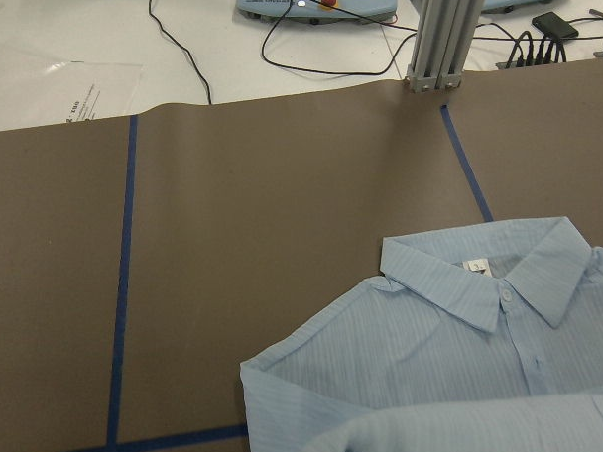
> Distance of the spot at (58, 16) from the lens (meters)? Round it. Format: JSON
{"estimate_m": 0.91}
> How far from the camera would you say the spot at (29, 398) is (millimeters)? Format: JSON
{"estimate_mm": 420}
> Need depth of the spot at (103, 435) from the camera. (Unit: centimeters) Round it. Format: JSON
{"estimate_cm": 40}
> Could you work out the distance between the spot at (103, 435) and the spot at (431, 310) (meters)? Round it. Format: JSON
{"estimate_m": 0.32}
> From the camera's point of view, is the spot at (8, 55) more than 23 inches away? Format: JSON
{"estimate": true}
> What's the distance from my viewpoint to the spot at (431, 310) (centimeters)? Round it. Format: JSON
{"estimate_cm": 45}
